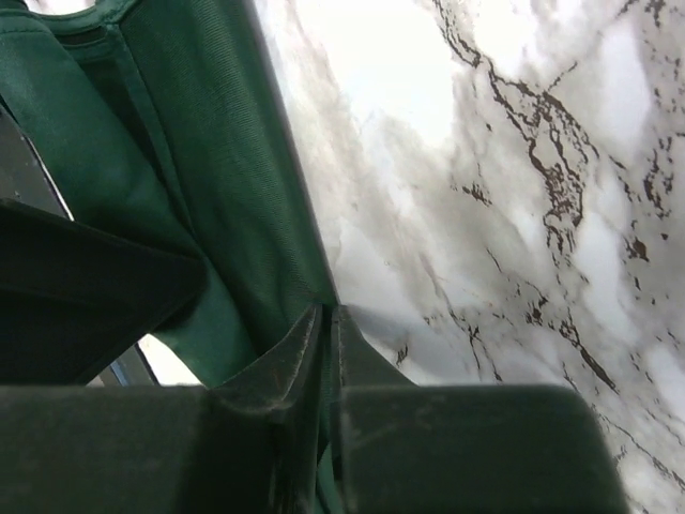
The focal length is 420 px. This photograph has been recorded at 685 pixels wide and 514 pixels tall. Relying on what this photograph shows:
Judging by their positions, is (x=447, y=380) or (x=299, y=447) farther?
(x=447, y=380)

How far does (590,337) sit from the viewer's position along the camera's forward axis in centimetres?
10.0

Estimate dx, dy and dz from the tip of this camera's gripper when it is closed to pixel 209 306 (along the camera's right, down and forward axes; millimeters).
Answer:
(-48, -1, 18)

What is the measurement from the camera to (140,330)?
14.4 centimetres

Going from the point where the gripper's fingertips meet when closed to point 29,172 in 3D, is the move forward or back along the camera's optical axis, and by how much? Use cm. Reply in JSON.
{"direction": "forward", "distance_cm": 15.7}

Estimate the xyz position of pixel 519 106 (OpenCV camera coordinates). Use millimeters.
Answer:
(37, -33, 90)

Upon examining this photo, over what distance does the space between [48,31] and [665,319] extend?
7.29 inches

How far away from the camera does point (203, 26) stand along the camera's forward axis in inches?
4.99

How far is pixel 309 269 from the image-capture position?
0.147 metres

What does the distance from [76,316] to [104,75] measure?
85mm

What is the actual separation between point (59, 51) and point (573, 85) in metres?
0.146

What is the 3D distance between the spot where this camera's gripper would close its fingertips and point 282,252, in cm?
2.8

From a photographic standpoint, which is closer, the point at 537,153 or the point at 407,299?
the point at 537,153

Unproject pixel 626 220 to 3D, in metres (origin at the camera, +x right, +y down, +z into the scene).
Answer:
(0.058, -0.008, 0.086)

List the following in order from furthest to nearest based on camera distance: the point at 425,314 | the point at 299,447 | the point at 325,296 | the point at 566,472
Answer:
1. the point at 325,296
2. the point at 425,314
3. the point at 299,447
4. the point at 566,472

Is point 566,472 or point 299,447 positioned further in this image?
point 299,447

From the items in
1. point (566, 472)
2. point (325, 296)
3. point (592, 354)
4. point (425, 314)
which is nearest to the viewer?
point (566, 472)

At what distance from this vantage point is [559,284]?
10.0cm

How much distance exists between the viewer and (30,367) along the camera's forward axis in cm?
11.6

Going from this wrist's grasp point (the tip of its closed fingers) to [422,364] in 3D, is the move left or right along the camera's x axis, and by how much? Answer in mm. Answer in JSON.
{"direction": "right", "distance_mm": 31}

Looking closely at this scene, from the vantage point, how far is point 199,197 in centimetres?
16.1

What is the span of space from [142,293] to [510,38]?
0.135m

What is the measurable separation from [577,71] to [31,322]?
0.152 m

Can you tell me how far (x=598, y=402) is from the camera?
105 mm

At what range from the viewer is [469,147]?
0.100m

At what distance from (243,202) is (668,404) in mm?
134

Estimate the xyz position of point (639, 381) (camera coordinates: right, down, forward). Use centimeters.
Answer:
(6.9, 2.9, 9.7)
